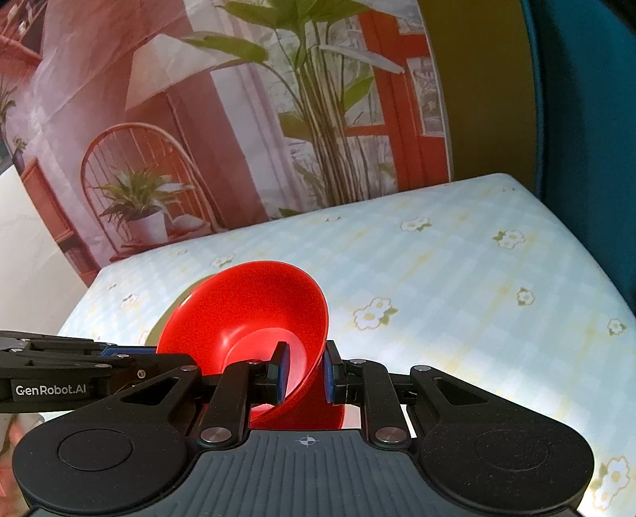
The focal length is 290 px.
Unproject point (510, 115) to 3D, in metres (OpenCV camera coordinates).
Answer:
(0.412, -0.327, 0.423)

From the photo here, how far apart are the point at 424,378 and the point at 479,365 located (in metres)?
0.179

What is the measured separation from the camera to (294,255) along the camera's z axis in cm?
43.1

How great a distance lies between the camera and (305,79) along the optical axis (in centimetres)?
43.2

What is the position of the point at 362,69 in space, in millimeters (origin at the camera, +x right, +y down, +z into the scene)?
(98, -351, 405)

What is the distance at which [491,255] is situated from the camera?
0.996 ft

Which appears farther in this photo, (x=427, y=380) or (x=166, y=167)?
(x=166, y=167)

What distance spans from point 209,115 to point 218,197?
0.624 ft

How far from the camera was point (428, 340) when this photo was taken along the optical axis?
25.4 cm

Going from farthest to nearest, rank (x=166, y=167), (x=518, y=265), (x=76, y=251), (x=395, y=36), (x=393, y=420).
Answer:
1. (x=76, y=251)
2. (x=166, y=167)
3. (x=395, y=36)
4. (x=518, y=265)
5. (x=393, y=420)

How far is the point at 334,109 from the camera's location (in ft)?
1.511

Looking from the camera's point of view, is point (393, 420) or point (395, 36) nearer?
point (393, 420)

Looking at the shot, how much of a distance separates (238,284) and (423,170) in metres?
0.459

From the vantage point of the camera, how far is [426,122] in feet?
1.457

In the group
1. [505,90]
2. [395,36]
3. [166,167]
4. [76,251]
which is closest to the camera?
[395,36]

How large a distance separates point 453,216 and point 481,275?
13.3 centimetres

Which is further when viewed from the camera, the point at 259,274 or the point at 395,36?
the point at 395,36

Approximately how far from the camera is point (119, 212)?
685 mm

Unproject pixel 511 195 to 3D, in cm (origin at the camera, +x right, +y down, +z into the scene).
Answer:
(33.2, -13.2, 38.0)

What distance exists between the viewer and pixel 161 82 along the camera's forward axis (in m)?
0.449

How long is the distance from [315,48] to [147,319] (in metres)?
0.522

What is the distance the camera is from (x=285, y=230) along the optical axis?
49.9 cm

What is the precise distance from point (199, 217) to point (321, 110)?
0.375m
